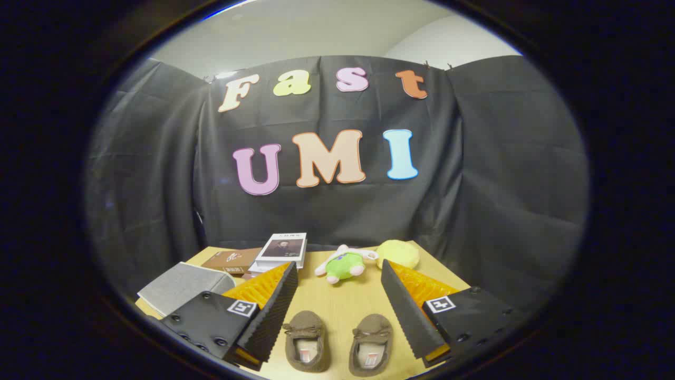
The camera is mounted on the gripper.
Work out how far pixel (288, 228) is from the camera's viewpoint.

37.8 in.

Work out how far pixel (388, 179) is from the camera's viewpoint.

35.1 in.

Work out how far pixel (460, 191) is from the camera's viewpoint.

35.4 in.

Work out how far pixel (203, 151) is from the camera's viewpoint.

31.4 in.

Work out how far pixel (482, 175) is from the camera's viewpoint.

28.7 in.

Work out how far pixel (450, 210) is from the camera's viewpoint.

35.5 in.

